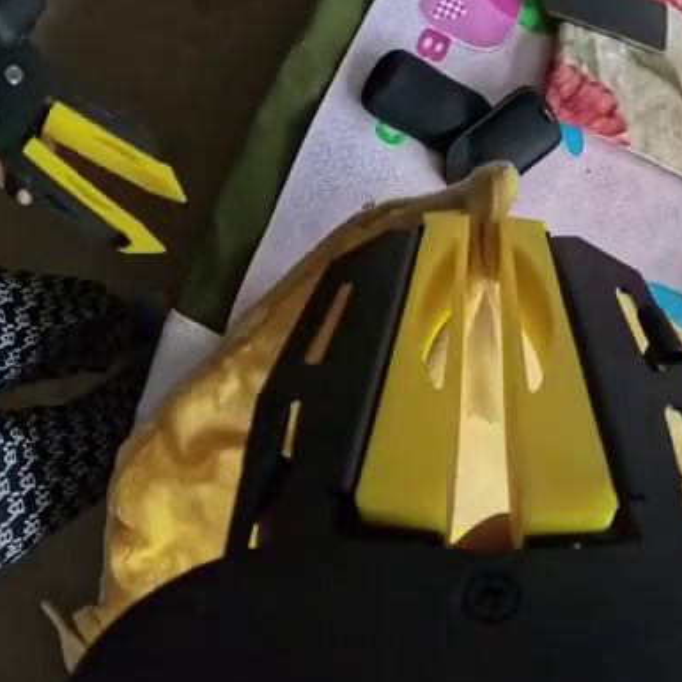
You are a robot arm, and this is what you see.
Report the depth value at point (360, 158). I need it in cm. Approximately 53.4 cm.
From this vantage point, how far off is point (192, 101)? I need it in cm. Approximately 131.2 cm.
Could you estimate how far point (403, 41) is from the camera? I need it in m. Approximately 0.519 m.
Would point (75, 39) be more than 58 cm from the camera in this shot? Yes.
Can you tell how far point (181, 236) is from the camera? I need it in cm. Approximately 134.0 cm.
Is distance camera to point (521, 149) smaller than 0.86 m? Yes.
